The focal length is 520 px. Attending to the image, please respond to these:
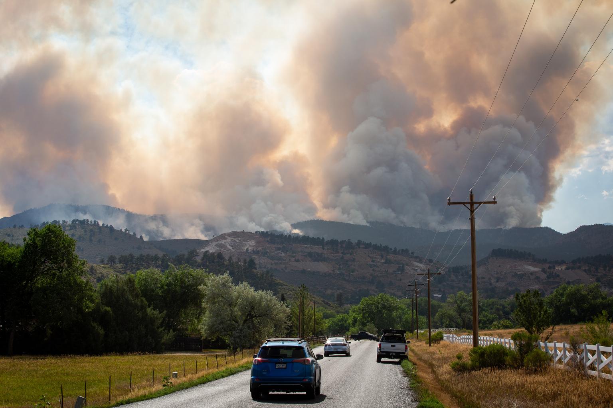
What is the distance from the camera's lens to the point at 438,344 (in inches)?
2884

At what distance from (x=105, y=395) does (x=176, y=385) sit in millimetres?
4508

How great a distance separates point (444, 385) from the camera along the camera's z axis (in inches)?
989

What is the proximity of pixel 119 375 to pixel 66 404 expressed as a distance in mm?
14639

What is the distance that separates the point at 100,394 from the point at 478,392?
2030 centimetres

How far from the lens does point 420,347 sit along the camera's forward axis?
74.1m

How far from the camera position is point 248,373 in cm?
3453

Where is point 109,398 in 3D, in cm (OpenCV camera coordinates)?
(-838, 832, 2228)

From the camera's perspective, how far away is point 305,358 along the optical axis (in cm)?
1981

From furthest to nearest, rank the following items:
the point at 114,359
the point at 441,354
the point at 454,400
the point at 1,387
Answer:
the point at 114,359 → the point at 441,354 → the point at 1,387 → the point at 454,400

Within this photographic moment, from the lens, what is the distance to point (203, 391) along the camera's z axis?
23.8 metres

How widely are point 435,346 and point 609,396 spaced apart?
5630 centimetres

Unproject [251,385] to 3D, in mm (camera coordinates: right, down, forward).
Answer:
(-2091, 6893, 19766)

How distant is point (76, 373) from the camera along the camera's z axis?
43.5 meters

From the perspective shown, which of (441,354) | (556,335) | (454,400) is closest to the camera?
(454,400)

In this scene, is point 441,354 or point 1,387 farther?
point 441,354

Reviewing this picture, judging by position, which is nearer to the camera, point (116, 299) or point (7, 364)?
point (7, 364)

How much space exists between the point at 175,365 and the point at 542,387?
3928cm

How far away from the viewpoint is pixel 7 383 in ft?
120

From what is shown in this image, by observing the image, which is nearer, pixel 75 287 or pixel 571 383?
pixel 571 383

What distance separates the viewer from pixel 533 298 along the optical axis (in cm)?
3419

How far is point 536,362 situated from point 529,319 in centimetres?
818

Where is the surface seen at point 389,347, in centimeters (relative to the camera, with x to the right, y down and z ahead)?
(690, 1194, 4334)
